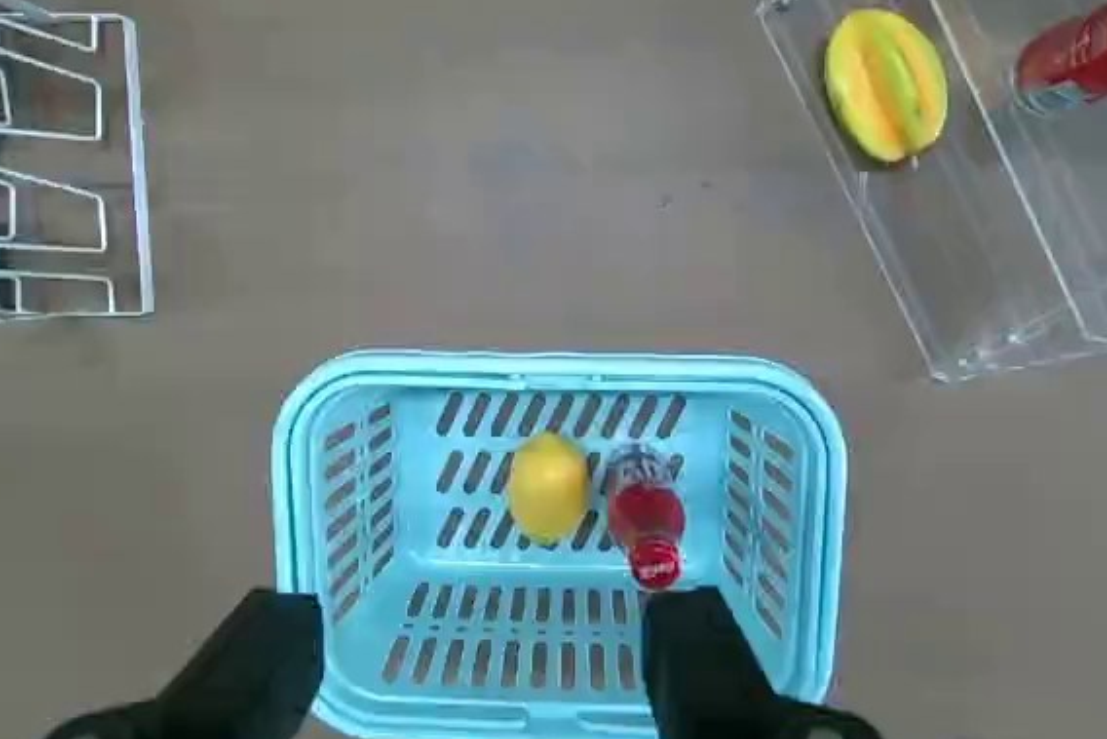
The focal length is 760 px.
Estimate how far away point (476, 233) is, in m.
0.583
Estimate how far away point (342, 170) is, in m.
0.582
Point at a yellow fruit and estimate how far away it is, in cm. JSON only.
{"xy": [550, 486], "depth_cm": 54.7}
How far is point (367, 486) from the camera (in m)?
0.535
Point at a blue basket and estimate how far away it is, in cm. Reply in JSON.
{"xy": [472, 636], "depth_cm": 52.7}
